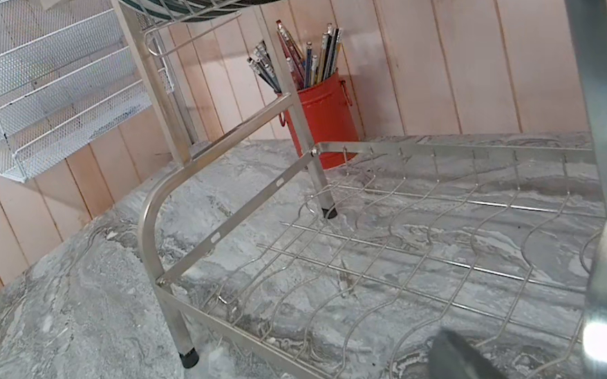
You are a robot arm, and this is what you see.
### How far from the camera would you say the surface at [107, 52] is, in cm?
Roughly 75cm

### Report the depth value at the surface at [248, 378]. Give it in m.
Roughly 0.42m

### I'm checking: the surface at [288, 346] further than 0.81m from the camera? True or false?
False

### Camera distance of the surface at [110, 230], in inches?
Roughly 29in

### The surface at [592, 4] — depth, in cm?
Roughly 18cm

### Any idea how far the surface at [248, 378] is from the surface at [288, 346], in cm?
Roughly 4cm

